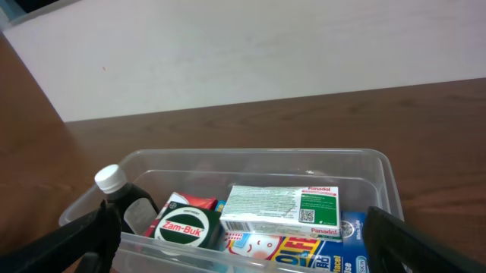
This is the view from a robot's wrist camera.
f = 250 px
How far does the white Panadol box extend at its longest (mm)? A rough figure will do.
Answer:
117 mm
